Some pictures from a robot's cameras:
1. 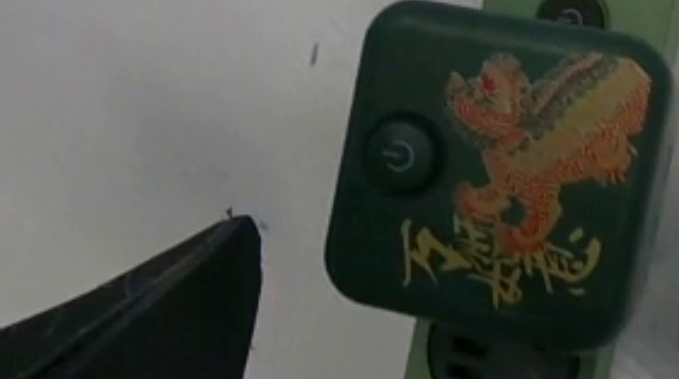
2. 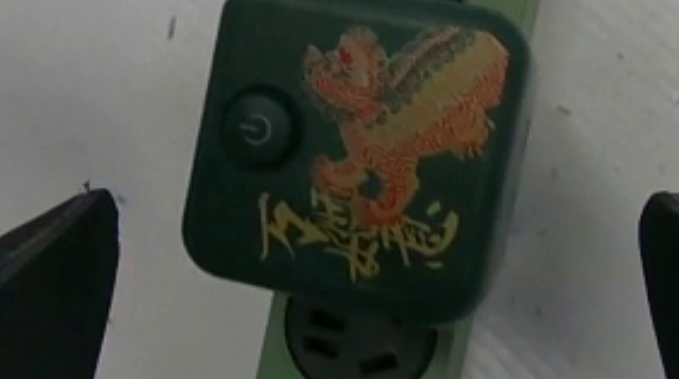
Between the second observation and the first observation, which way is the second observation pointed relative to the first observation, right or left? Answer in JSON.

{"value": "right"}

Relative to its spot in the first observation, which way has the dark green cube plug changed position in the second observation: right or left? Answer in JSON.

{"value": "left"}

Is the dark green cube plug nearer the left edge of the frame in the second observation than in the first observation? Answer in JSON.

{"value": "yes"}

